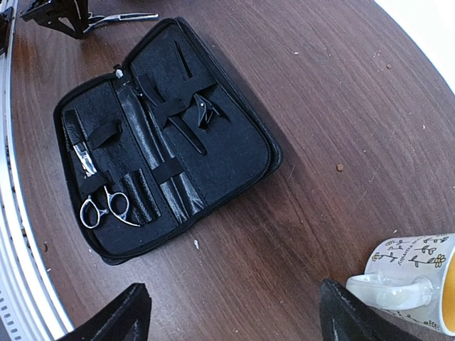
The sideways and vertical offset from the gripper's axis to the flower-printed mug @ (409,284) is 134mm right and 48mm down.
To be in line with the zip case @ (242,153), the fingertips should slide 8mm right.
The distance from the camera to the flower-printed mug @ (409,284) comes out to 134mm.
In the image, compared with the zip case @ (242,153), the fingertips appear lower.
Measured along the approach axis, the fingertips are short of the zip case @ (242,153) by 139mm.
